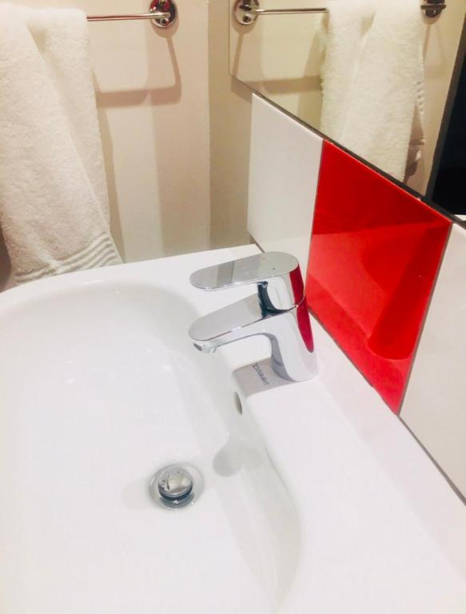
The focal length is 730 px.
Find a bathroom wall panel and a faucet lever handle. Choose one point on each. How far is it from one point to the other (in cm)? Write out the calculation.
Bathroom wall panel: at (373, 267), depth ≈ 74.8 cm
Faucet lever handle: at (259, 275), depth ≈ 71.4 cm
Difference across the image ≈ 11.8 cm
Depth difference = 74.8 − 71.4 = 3.4 cm
Distance = √(difference across the image² + depth difference²) = √(11.8² + 3.4²) = 12.3 cm
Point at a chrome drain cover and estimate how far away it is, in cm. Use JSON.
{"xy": [174, 486], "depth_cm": 78.7}
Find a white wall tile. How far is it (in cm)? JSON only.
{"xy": [281, 181], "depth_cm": 90.9}
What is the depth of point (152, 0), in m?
1.04
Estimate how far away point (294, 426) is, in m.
0.75
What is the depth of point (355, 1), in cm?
76.9
